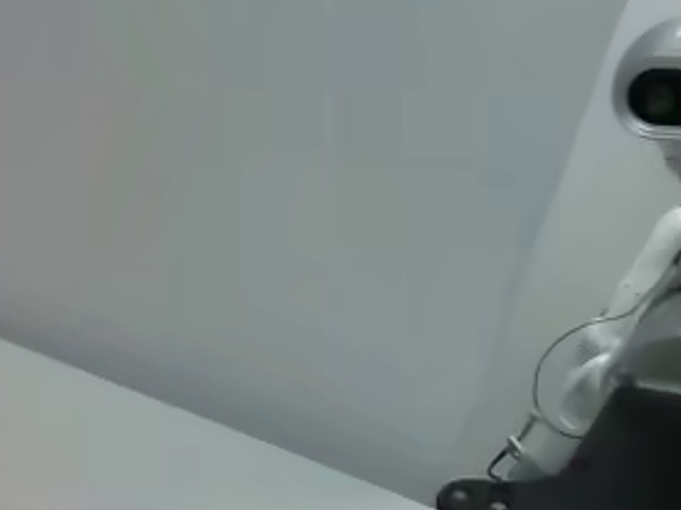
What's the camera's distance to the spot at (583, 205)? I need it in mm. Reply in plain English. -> The spot at (583, 205) lies at roughly 2500 mm from the camera.
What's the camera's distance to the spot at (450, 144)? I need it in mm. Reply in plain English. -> The spot at (450, 144) lies at roughly 807 mm from the camera.
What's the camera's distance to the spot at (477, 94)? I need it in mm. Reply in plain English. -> The spot at (477, 94) lies at roughly 802 mm from the camera.
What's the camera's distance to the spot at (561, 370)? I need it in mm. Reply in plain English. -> The spot at (561, 370) lies at roughly 2059 mm from the camera.
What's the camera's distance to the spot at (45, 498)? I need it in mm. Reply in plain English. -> The spot at (45, 498) lies at roughly 616 mm from the camera.
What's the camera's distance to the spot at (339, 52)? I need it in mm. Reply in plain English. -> The spot at (339, 52) lies at roughly 807 mm from the camera.
